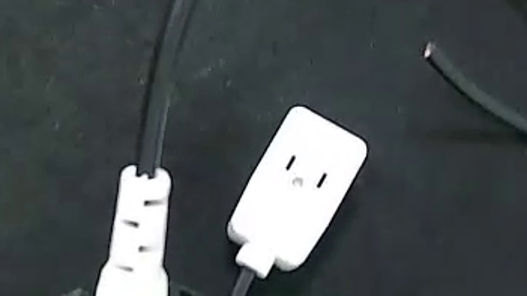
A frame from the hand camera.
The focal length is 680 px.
The width of the white plug near (307, 170) is 1.2 inches.
The estimated length of the white plug near (307, 170) is 2.3 inches.
Relative to the camera, the white plug near (307, 170) sits at a depth of 9.0 inches.
